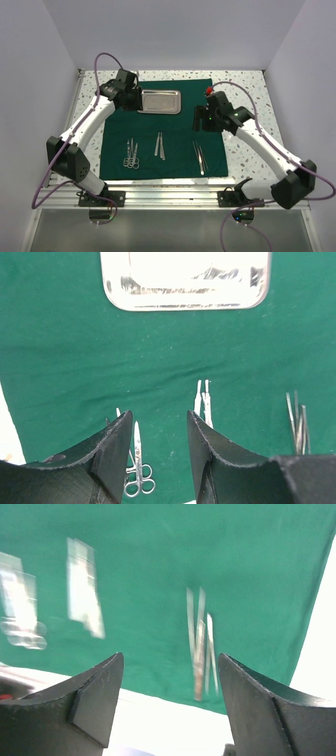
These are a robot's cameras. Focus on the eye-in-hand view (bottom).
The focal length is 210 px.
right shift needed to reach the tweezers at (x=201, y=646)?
Yes
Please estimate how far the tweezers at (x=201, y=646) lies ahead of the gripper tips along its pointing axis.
10.3 cm
